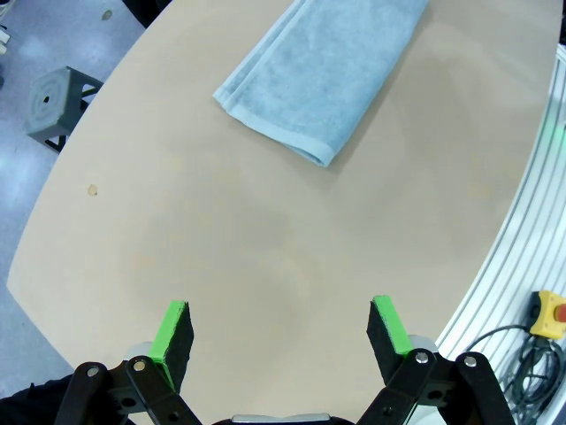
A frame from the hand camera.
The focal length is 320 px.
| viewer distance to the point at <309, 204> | 37.4 cm. |
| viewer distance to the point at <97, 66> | 136.6 cm. |
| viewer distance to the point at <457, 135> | 36.5 cm. |
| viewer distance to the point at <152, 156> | 39.5 cm. |
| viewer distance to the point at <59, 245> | 39.9 cm. |
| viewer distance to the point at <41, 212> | 40.7 cm. |
